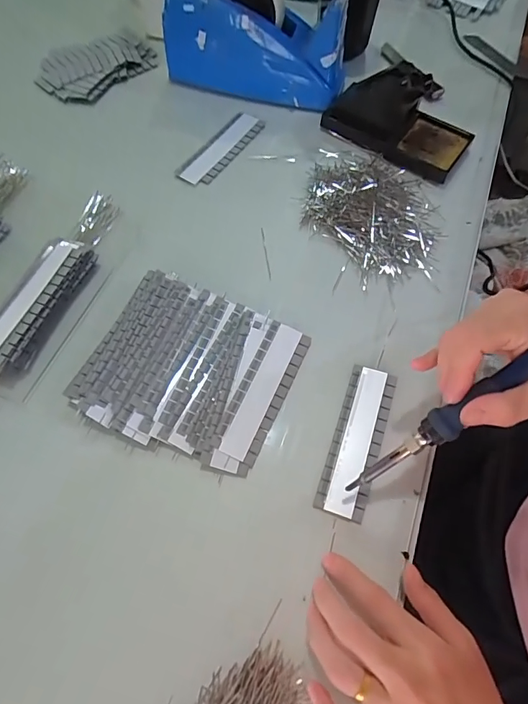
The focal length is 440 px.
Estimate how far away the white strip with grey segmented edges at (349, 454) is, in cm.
35.8
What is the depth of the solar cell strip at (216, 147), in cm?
49.6
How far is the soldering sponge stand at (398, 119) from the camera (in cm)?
47.3
